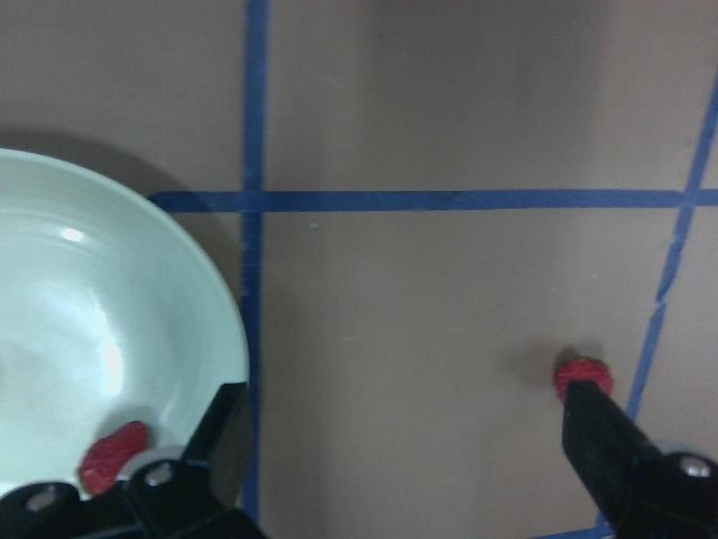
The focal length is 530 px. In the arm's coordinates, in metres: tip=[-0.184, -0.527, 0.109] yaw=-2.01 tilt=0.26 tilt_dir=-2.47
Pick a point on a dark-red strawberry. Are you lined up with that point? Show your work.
Dark-red strawberry: pixel (103, 460)
Spot straight below the gripper: (343, 277)
Offset right in the picture: about -0.117 m
Offset up in the picture: about -0.066 m
Picture right, in the arm's axes = (cos(yaw), sin(yaw)) = (cos(-2.01), sin(-2.01)) = (-0.425, -0.905)
Picture up, in the arm's axes = (-sin(yaw), cos(yaw)) = (0.905, -0.425)
Move = offset right * picture right + offset up * picture up = -0.117 * (-0.425, -0.905) + (-0.066) * (0.905, -0.425) = (-0.010, 0.134) m
Target = tip + move = (-0.184, -0.527) + (-0.010, 0.134) = (-0.194, -0.393) m
Length of the move = sqrt((-0.010)^2 + 0.134^2) = 0.134 m
Lined up (within 0.02 m)? 0.134 >= 0.02, so no
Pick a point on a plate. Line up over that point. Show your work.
Plate: pixel (120, 325)
Spot straight below the gripper: (343, 277)
Offset right in the picture: about -0.104 m
Offset up in the picture: about -0.010 m
Picture right, in the arm's axes = (cos(yaw), sin(yaw)) = (cos(-2.01), sin(-2.01)) = (-0.425, -0.905)
Picture up, in the arm's axes = (-sin(yaw), cos(yaw)) = (0.905, -0.425)
Move = offset right * picture right + offset up * picture up = -0.104 * (-0.425, -0.905) + (-0.010) * (0.905, -0.425) = (0.035, 0.098) m
Target = tip + move = (-0.184, -0.527) + (0.035, 0.098) = (-0.149, -0.429) m
Length of the move = sqrt(0.035^2 + 0.098^2) = 0.104 m
Lined up already (within 0.02 m)? 0.104 >= 0.02, so no
